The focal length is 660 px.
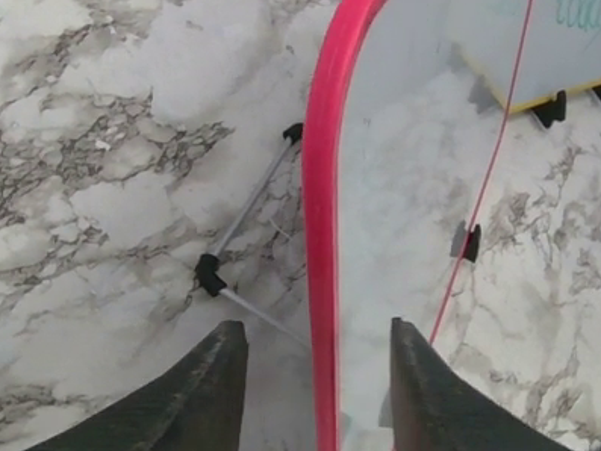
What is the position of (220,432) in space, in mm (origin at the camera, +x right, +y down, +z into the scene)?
(-14, 36, 115)

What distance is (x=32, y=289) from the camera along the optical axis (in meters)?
0.332

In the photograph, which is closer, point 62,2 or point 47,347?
point 47,347

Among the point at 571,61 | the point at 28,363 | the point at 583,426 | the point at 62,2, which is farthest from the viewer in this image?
the point at 571,61

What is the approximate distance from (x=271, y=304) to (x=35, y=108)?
17.4cm

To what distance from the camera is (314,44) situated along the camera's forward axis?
0.528 meters

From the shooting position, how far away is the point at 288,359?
1.271ft

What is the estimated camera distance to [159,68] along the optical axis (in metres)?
0.434

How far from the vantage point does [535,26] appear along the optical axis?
0.577 m

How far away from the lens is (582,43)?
65.7cm

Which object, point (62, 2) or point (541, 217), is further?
point (541, 217)

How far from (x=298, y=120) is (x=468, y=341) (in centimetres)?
20.7

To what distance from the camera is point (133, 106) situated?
0.411 meters

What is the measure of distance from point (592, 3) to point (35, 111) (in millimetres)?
533

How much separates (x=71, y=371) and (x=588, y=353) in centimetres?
43.2

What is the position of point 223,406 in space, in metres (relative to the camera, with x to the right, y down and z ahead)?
(-0.013, 0.032, 0.116)

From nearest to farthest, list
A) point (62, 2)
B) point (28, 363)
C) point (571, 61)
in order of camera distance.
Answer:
point (28, 363)
point (62, 2)
point (571, 61)

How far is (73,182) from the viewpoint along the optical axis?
368 millimetres

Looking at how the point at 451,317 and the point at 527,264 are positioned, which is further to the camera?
the point at 527,264

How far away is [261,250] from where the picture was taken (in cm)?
41.4

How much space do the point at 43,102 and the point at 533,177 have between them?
0.446 m

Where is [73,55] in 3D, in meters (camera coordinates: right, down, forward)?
(-0.134, -0.101, 0.402)

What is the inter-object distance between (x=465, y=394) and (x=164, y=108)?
35.5 cm
